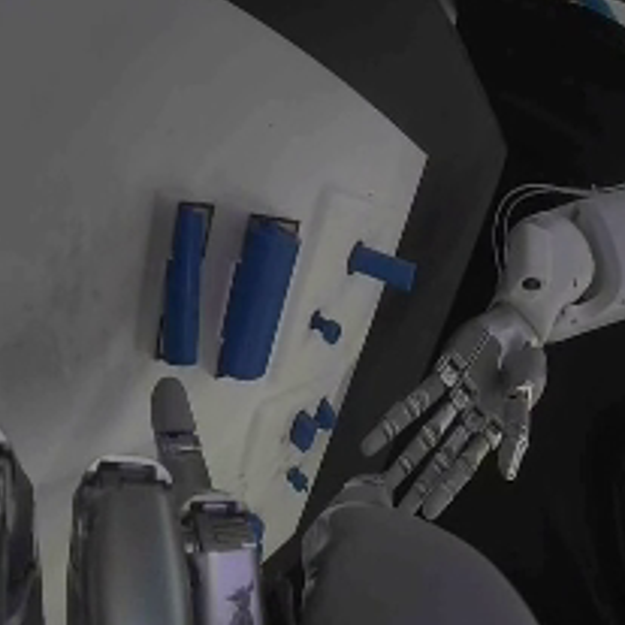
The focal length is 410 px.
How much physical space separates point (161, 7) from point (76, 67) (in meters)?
0.04

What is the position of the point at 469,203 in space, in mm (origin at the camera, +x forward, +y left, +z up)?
(623, -244, 144)

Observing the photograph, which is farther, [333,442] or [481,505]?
[481,505]

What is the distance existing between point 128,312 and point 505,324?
0.33m

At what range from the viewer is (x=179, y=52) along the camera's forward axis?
15.4cm

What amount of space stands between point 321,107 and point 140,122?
123 mm

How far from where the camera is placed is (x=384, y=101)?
30.5 centimetres

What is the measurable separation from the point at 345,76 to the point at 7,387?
235mm

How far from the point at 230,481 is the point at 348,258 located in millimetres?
175

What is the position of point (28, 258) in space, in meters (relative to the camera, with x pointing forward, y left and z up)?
(0.126, 0.101, 0.021)

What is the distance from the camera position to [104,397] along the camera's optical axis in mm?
177

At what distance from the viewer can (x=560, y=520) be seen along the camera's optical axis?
0.74 m

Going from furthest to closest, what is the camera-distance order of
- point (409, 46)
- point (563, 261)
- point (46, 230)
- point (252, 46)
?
point (563, 261) > point (409, 46) > point (252, 46) > point (46, 230)

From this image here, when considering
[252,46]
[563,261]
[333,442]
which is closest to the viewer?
[252,46]

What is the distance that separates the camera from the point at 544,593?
718 millimetres

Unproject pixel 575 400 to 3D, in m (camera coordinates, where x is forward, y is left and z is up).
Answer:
(0.774, -0.569, -0.119)

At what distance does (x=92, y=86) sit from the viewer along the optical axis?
128 mm

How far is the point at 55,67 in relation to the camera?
0.12 meters

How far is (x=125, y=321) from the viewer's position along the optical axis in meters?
0.18

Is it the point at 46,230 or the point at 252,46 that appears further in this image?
the point at 252,46

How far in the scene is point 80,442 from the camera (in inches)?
6.72

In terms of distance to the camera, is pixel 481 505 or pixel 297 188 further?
pixel 481 505

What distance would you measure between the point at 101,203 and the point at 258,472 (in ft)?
0.82
